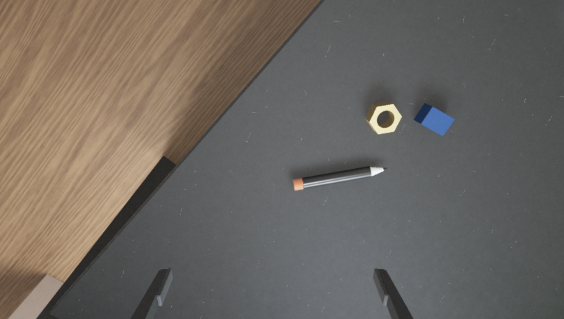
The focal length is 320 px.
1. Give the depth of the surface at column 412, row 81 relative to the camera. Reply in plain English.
The surface at column 412, row 81 lies at roughly 434 millimetres from the camera.
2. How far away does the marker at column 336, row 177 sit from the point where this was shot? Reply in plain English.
From the viewpoint of this photo, the marker at column 336, row 177 is 463 millimetres away.
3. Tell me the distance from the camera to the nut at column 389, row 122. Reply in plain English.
The nut at column 389, row 122 appears at a camera distance of 443 millimetres.
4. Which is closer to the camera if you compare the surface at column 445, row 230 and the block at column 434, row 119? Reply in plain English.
Of the surface at column 445, row 230 and the block at column 434, row 119, the camera is closer to the block at column 434, row 119.
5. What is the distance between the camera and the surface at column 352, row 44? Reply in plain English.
The camera is separated from the surface at column 352, row 44 by 411 millimetres.
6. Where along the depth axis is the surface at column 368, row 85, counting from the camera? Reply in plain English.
The surface at column 368, row 85 is at a depth of 432 millimetres.
